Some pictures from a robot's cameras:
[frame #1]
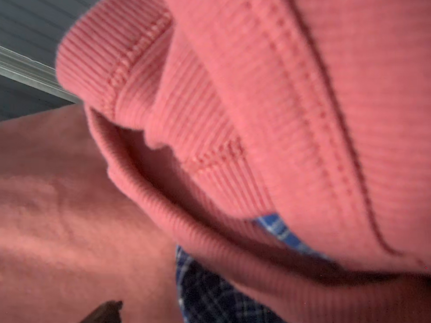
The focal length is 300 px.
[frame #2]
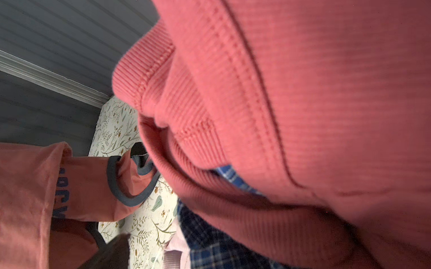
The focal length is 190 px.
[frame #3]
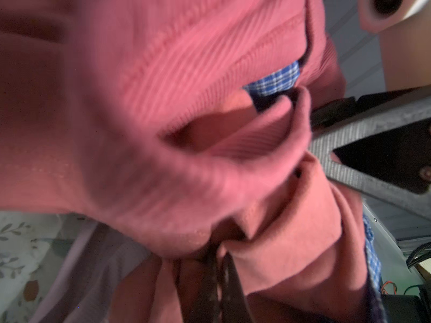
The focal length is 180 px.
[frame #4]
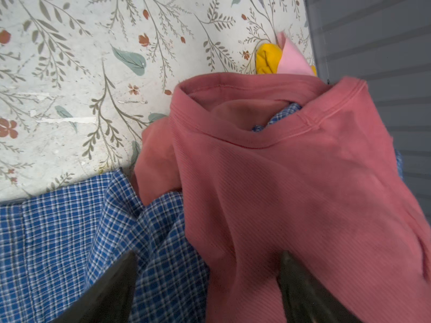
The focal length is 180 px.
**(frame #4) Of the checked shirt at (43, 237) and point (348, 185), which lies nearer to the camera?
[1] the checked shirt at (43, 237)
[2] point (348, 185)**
[2]

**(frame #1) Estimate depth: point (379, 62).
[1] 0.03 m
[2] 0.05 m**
[1]

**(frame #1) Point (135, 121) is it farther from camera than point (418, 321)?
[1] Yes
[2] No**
[1]

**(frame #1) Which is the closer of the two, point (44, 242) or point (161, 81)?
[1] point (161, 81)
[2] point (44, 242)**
[1]

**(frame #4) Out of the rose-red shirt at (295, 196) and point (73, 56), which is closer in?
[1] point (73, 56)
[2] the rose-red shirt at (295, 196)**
[2]

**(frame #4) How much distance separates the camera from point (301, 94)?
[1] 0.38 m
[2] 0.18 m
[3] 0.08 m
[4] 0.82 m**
[2]

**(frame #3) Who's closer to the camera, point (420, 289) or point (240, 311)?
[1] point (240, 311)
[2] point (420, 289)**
[1]

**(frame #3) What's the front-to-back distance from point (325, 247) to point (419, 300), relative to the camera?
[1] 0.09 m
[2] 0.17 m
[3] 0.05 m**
[2]

